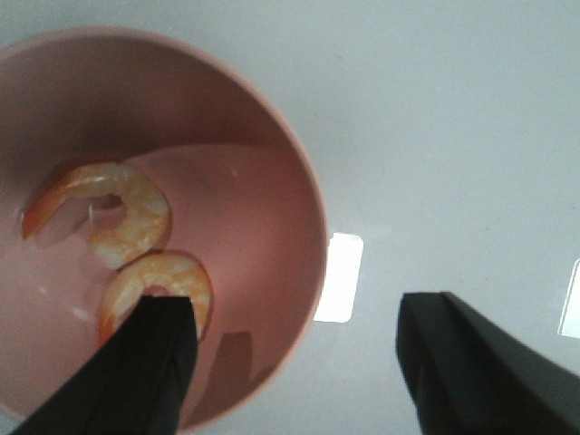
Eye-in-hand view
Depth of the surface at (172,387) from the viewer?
3.5 inches
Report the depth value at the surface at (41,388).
6.4 inches
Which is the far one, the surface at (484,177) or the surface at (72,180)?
the surface at (484,177)
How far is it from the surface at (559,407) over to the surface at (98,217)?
6.8 inches
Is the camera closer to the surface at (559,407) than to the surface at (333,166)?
yes
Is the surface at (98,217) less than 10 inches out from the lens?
yes
